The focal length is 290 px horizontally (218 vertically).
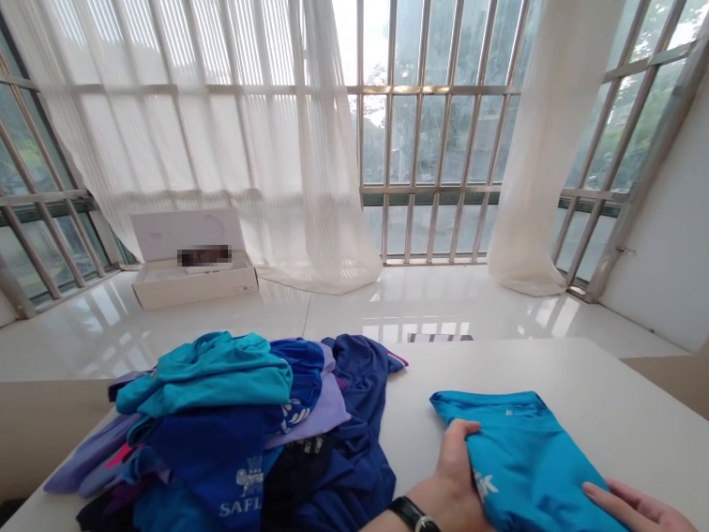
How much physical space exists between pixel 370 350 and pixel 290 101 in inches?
38.73

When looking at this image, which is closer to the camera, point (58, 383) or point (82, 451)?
point (82, 451)

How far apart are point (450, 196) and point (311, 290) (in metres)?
0.724

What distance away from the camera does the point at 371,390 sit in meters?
0.488

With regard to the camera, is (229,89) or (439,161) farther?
(439,161)

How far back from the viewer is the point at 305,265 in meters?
1.149

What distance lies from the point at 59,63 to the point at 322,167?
2.684 ft

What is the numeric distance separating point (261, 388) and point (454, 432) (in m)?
0.238

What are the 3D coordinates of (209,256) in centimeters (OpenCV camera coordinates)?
(-54.8, -4.8, 109.6)

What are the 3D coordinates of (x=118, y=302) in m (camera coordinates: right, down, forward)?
(-1.106, 0.220, 1.376)

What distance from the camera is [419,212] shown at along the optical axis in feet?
3.815

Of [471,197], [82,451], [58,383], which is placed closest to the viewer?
[82,451]

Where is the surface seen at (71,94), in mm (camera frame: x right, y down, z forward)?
(-852, -684, 846)

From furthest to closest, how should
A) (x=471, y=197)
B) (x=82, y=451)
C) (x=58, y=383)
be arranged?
(x=471, y=197)
(x=58, y=383)
(x=82, y=451)

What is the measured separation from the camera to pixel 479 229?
4.012 feet

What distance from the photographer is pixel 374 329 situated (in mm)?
1500

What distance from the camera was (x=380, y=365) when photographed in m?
0.542

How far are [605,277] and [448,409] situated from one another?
32.39 inches

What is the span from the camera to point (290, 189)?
3.343ft

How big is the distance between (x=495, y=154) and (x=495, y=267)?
21.75 inches

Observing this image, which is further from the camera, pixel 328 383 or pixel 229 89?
pixel 229 89

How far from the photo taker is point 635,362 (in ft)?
2.557

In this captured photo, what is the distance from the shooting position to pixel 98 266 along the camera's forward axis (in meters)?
1.191
